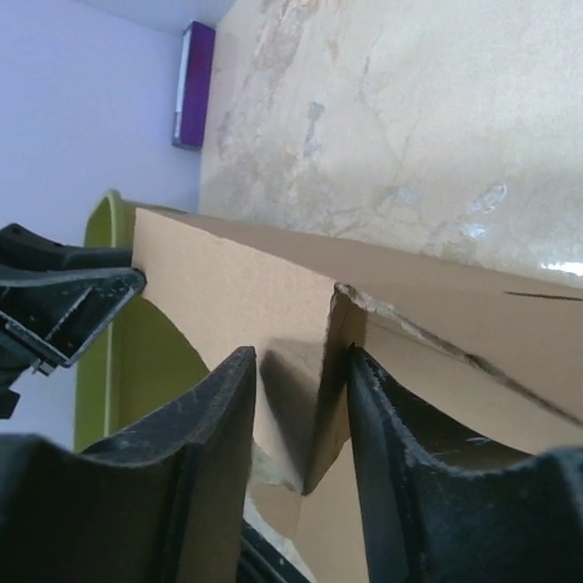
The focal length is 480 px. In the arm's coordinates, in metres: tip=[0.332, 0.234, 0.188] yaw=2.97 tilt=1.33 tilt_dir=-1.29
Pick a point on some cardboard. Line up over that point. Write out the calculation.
Cardboard: pixel (541, 364)
Where the gripper would land: (299, 356)
Error right in the image ≈ 0.068 m
Error up in the image ≈ -0.005 m
Image right, in the arm's axes = (cos(yaw), sin(yaw)) = (cos(2.97), sin(2.97)) = (-0.985, 0.171)
Image up, in the arm's axes = (-sin(yaw), cos(yaw)) = (-0.171, -0.985)
Move = error right * image right + error up * image up = 0.068 * (-0.985, 0.171) + (-0.005) * (-0.171, -0.985) = (-0.066, 0.017) m
Target = tip + move = (0.332, 0.234) + (-0.066, 0.017) = (0.266, 0.251) m
Distance to move = sqrt((-0.066)^2 + 0.017^2) = 0.068 m
Lined up before moving (within 0.02 m)? 0.068 >= 0.02, so no
